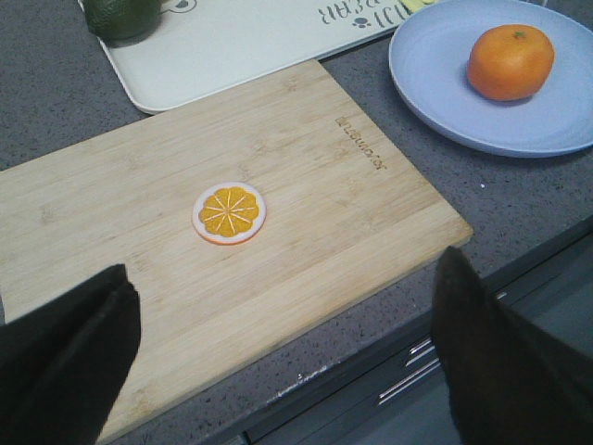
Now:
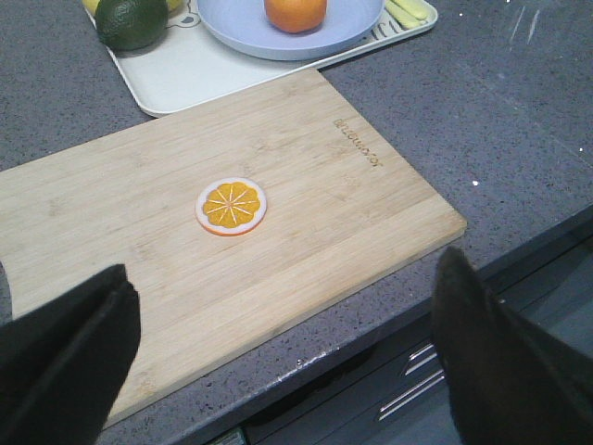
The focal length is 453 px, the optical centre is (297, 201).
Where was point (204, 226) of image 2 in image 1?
[201, 235]
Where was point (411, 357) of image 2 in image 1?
[411, 351]
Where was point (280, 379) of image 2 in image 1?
[280, 394]
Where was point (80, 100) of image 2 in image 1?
[71, 94]
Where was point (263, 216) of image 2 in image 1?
[262, 224]
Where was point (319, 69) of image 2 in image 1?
[320, 61]
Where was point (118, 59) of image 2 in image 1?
[109, 50]
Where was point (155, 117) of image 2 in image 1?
[149, 114]
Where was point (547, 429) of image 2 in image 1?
on the gripper
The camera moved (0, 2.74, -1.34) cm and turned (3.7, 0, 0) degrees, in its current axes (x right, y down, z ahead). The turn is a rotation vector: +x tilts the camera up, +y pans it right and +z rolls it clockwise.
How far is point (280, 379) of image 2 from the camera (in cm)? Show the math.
In image 1: (280, 394)
Lens distortion: small
Without the rotation = (280, 394) rotated by (-3.7, 0, 0) degrees = (279, 430)
Shift in y = 430 - 379 = 51 px
Pixels from centre = 430 - 201 = 229 px
Depth = (focal length * move down - pixels from centre * move ahead) / shift = (453 * 2.74 - 229 * (-1.34)) / 51 = (1241.22 - (-306.86)) / 51 = 1548.08 / 51 = 30.4 cm
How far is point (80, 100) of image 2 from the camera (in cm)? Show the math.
In image 1: (71, 94)
Lens distortion: small
Without the rotation = (71, 94) rotated by (-3.7, 0, 0) degrees = (74, 124)
Shift in y = 124 - 100 = 24 px
Pixels from centre = 124 - 201 = -77 px
Depth = (focal length * move down - pixels from centre * move ahead) / shift = (453 * 2.74 - (-77) * (-1.34)) / 24 = (1241.22 - 103.18) / 24 = 1138.04 / 24 = 47.4 cm
